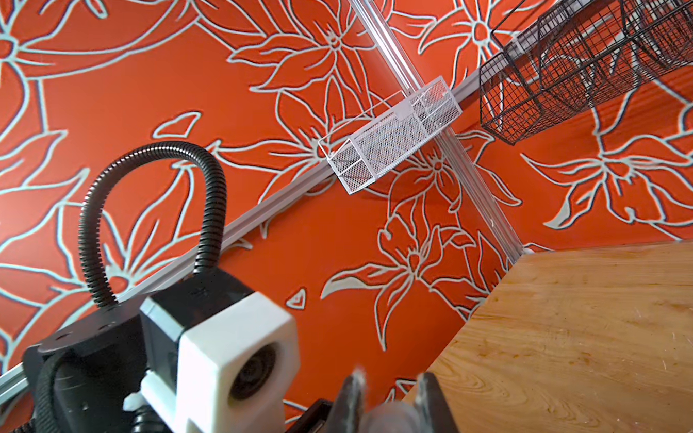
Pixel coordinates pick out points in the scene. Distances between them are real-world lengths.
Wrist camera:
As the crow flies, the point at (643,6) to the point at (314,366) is 29 inches.
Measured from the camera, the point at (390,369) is 28 inches away.
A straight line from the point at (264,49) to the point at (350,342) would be 23 inches long.
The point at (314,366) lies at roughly 27 inches from the camera.
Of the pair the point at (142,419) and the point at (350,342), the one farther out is the point at (350,342).
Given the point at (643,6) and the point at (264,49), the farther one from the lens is the point at (264,49).
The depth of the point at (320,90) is 30 inches.
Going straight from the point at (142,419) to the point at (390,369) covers 25 inches.
